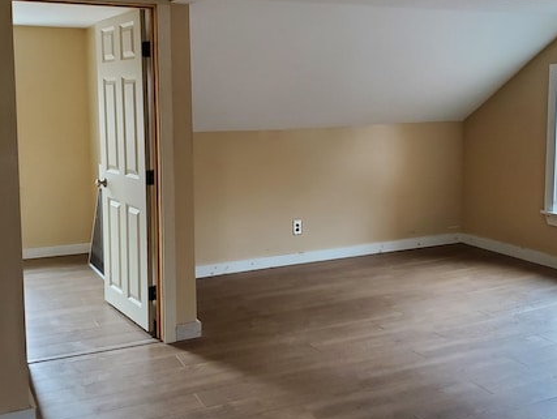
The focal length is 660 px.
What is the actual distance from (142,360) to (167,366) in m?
0.17

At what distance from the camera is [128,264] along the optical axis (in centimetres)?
433

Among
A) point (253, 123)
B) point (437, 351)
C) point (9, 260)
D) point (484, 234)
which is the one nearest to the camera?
point (9, 260)

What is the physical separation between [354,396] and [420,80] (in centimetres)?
308

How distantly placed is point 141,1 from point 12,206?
4.80 feet

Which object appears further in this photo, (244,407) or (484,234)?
(484,234)

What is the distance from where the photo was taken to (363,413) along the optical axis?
3161mm

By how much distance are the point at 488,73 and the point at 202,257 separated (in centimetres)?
294

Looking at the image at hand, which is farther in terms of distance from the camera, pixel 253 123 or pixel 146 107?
pixel 253 123

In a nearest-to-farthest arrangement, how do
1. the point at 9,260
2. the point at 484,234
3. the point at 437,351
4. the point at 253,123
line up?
the point at 9,260 → the point at 437,351 → the point at 253,123 → the point at 484,234

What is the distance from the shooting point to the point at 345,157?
5946 millimetres

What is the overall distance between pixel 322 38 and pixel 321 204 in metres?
1.73

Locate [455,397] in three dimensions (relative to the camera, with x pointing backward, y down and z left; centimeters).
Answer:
(-332, 93, -88)

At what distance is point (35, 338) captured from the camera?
411 cm

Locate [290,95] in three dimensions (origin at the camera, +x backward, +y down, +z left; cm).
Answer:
(-515, -90, -9)

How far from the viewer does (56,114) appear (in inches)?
238

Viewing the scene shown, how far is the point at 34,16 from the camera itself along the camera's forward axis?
5.14 m

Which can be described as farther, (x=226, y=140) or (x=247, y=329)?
(x=226, y=140)

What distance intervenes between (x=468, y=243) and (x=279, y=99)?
265 centimetres

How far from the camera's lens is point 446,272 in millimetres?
5585

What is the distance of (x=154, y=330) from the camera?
412 cm

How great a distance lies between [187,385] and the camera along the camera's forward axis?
3.45 m

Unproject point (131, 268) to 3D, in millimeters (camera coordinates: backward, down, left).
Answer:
(-4293, 381, 962)
